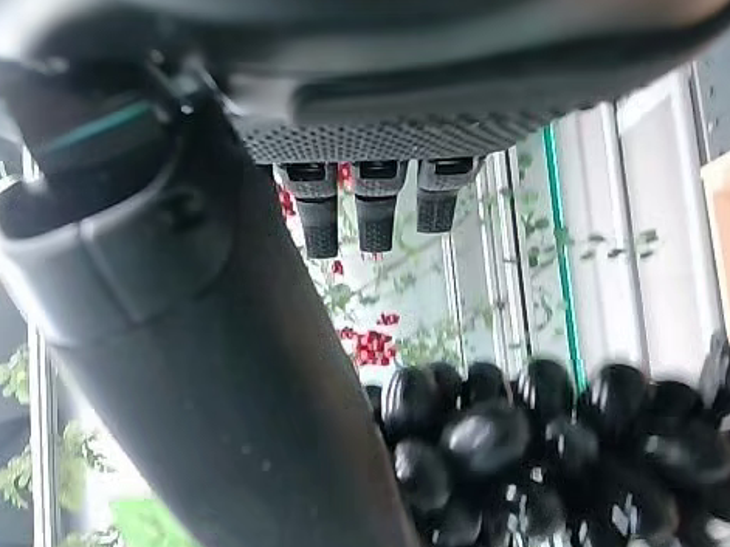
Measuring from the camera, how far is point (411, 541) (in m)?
0.10

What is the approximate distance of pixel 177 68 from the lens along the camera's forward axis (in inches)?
2.06

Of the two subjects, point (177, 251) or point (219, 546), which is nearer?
point (177, 251)

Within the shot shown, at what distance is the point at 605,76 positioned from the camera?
0.188 feet

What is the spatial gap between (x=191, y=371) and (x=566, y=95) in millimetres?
58

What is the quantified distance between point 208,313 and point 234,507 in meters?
0.04

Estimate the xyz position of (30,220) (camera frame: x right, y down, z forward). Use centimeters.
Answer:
(-3.9, -0.6, 5.2)

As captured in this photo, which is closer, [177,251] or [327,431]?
[177,251]

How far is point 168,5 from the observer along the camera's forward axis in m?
0.04

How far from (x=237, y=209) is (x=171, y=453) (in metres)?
0.04

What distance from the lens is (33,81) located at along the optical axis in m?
0.05

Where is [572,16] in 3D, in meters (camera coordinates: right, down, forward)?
(0.020, -0.025, 0.051)

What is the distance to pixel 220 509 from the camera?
0.232 feet

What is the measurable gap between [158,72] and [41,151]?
16 millimetres

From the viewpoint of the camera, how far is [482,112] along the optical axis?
0.06m

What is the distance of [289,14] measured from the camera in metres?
0.05

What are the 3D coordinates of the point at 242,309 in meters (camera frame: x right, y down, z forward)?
(-0.017, 0.005, 0.061)

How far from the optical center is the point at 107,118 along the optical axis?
5.1 centimetres

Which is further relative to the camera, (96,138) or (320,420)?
(320,420)

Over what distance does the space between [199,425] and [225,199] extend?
0.03 metres

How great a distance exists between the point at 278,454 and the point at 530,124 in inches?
2.40
